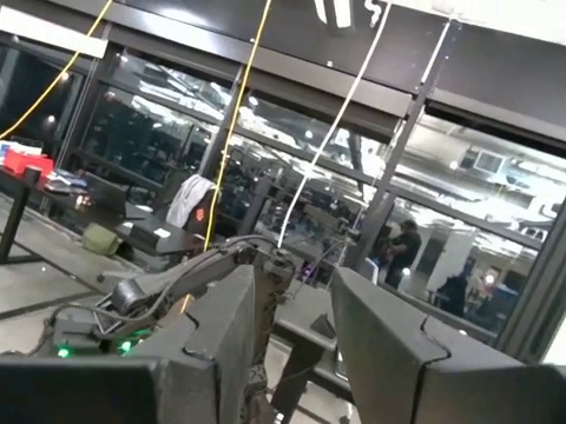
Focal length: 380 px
Operator: Which is farther away in this picture, the surface at 307,35 or the surface at 149,285?
Robot: the surface at 307,35
Operator: Less than 8 m between the lens and the surface at 500,293? True or false?
Robot: true
Operator: Quick one: depth of the surface at 521,146, in m?
Robot: 3.39 m
Operator: Now find how far the surface at 83,127 is from the surface at 324,53. I need it in m.
Robot: 2.58 m
Operator: What's the distance from my viewpoint to the surface at 83,127, in m?
Robot: 3.89 m
Operator: Give me the range from the camera to the surface at 324,53. I need it in m.
Robot: 3.43 m
Operator: Looking at this photo, what's the depth of the surface at 137,77, in m?
Robot: 3.84 m
Operator: Calculate the distance from the surface at 500,293 to the surface at 521,146. I need it in m.
Robot: 1.28 m
